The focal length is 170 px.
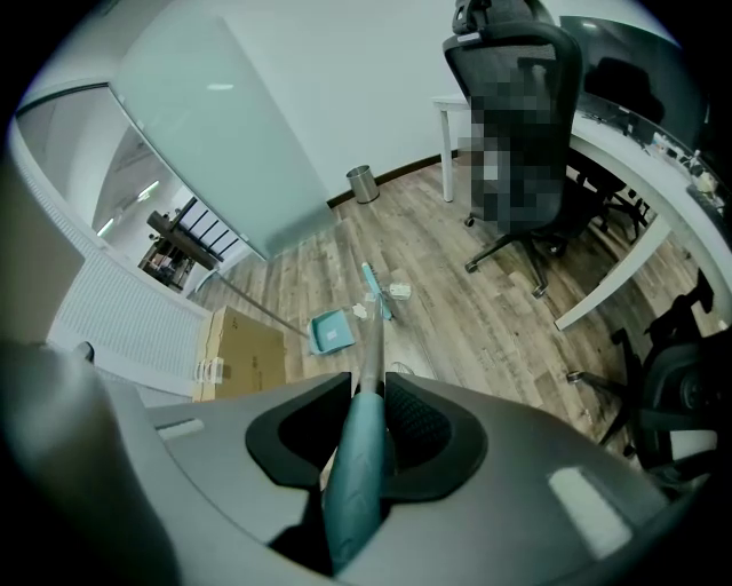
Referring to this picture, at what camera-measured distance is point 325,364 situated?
0.883 m

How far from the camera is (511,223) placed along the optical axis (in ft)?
1.675

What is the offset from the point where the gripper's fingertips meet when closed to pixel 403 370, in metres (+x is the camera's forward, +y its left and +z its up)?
(0.621, -0.159, -0.318)

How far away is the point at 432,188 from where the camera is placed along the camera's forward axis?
1.354m

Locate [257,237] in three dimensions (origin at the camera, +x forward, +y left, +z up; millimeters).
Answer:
(1447, 1075, 492)

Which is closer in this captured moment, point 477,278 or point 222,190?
point 477,278

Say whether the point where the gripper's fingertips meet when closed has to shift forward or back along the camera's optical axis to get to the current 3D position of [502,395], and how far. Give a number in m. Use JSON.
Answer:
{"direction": "forward", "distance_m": 0.433}

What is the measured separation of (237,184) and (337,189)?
0.939 metres

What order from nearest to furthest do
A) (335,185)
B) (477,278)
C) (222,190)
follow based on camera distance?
(477,278) < (222,190) < (335,185)

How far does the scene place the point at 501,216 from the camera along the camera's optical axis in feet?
1.719

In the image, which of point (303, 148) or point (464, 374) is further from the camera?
point (303, 148)

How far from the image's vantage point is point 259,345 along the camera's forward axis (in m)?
0.838

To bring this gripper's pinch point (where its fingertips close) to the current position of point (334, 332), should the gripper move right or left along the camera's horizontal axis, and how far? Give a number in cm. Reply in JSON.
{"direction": "left", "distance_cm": 19.5}

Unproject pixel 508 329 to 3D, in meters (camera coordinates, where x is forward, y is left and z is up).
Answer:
(0.661, -0.647, -0.189)

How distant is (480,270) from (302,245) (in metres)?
1.472

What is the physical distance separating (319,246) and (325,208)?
13.38 inches

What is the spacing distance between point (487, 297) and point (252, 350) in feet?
4.107

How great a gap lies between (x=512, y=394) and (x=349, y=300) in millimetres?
965

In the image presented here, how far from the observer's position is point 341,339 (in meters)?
0.923

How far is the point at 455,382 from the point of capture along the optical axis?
639mm

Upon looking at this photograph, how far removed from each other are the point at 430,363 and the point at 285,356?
866 millimetres

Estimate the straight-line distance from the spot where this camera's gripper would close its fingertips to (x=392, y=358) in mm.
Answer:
749

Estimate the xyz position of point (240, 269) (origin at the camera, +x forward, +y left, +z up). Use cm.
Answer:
(181.6, 158.5, 23.4)

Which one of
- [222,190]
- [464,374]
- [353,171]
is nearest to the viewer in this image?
[464,374]

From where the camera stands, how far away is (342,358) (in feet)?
2.851

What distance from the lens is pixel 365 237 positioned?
129.0cm

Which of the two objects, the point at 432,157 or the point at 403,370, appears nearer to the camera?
the point at 403,370
